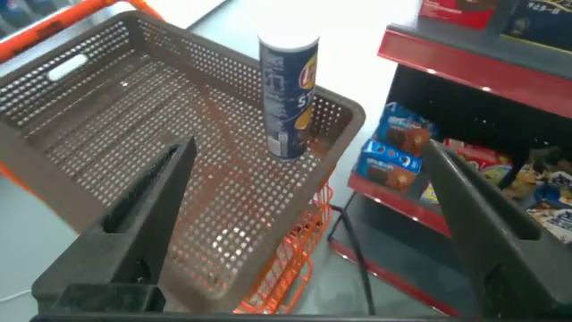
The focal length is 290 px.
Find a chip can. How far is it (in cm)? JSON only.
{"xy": [289, 50], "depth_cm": 30.2}
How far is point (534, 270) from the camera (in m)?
0.068
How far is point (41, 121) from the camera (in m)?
0.508
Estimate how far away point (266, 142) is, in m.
0.489
